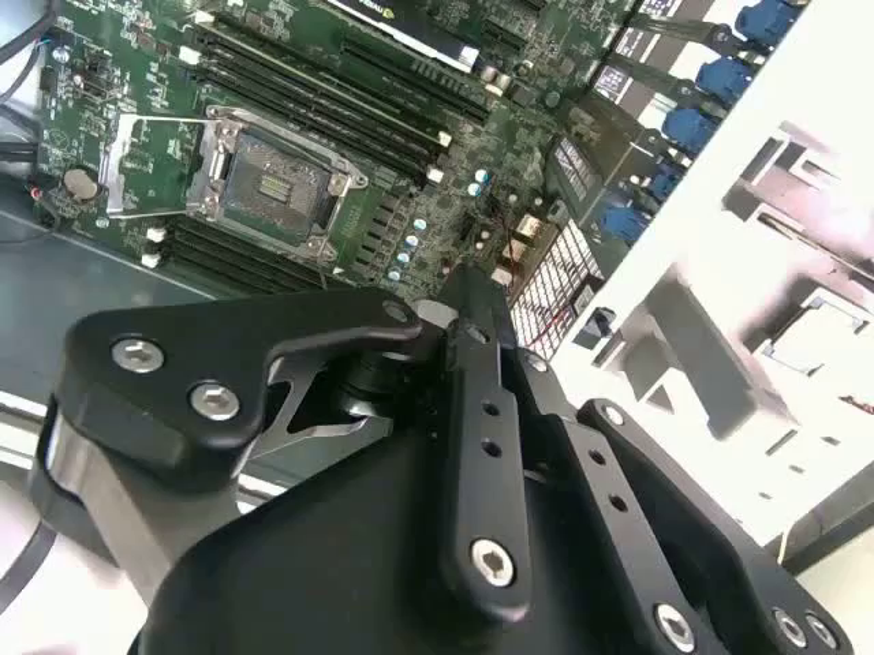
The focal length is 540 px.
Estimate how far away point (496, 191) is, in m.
0.341
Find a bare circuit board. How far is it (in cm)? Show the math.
Location: (256, 146)
Edge pixels: (41, 150), (549, 150)
Apparent size = 549 - 41 = 508 px
Actual size ≈ 31.8 cm
Distance from the camera = focal length × actual size / apparent size = 540 × 31.8 / 508 = 33.8 cm
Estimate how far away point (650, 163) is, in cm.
21.8
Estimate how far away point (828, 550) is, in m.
1.761
